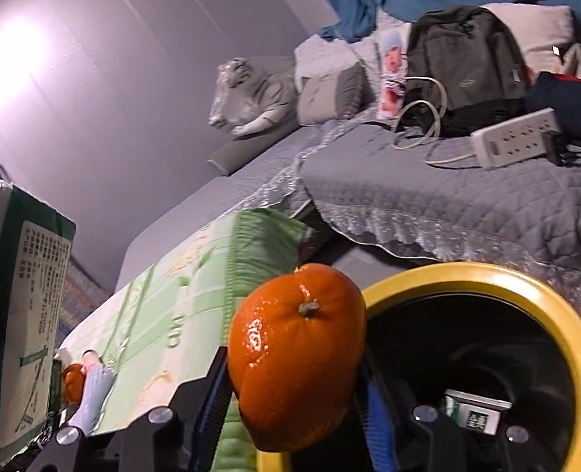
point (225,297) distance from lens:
413 mm.
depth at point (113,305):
677 mm.
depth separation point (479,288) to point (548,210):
149 mm.
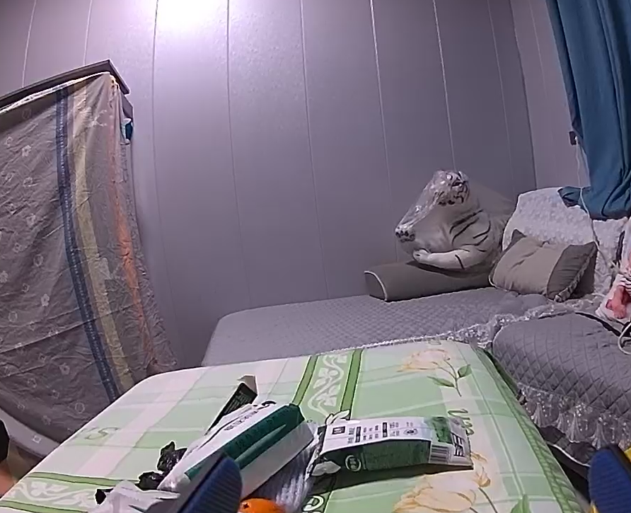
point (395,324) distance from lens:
1519 mm.
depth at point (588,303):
1386 mm.
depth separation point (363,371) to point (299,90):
1497 mm.
